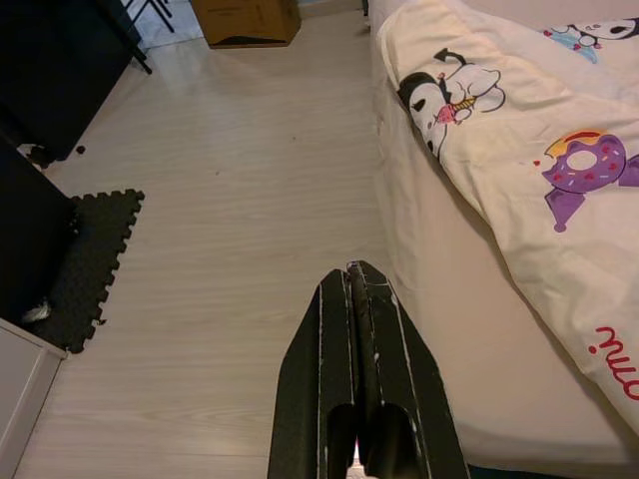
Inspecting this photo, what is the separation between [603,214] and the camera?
1.366ft

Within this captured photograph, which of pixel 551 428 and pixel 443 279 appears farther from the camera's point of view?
pixel 443 279

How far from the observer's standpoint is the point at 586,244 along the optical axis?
41.0 centimetres

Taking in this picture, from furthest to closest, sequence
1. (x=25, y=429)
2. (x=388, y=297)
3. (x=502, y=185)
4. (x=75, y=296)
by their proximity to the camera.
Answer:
(x=75, y=296) → (x=25, y=429) → (x=502, y=185) → (x=388, y=297)

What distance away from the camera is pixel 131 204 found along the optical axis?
50.95 inches

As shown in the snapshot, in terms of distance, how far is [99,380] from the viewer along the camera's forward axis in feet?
3.16

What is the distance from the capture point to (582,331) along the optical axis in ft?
1.28

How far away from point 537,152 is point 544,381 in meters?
0.26

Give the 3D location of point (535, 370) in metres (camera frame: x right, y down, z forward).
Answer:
(0.228, 0.142, 0.441)

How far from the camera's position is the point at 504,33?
0.59 meters

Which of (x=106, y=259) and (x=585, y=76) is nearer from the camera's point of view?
(x=585, y=76)

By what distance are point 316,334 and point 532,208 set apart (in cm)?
44.4

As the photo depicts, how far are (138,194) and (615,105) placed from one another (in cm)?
127.0

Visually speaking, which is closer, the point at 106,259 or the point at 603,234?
the point at 603,234

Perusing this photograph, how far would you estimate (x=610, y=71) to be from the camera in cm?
59.6

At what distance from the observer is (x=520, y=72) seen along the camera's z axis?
1.711ft

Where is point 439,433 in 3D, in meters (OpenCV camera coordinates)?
(0.018, 0.030, 0.064)

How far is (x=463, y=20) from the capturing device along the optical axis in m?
0.59

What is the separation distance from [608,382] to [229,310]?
806mm

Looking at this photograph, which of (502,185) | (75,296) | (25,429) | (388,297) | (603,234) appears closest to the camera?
(388,297)

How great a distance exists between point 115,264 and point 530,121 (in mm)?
1101

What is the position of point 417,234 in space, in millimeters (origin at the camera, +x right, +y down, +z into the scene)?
(129, -8, 568)

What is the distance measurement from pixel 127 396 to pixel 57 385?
7.80 inches
